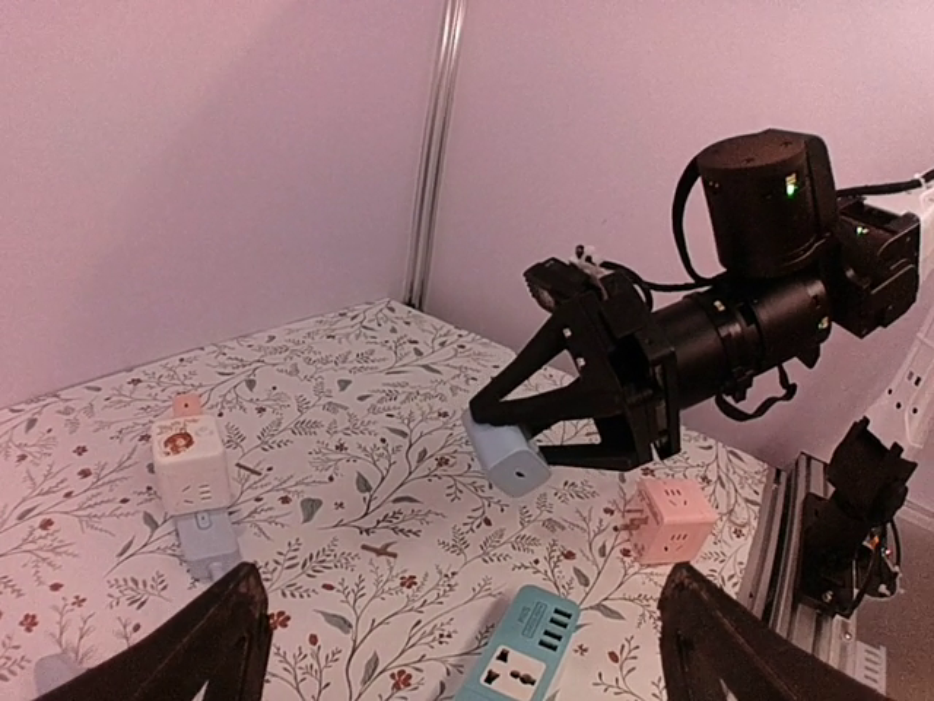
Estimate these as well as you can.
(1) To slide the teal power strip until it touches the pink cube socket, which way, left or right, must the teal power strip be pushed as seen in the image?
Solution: right
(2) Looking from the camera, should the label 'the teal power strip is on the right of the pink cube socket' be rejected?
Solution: yes
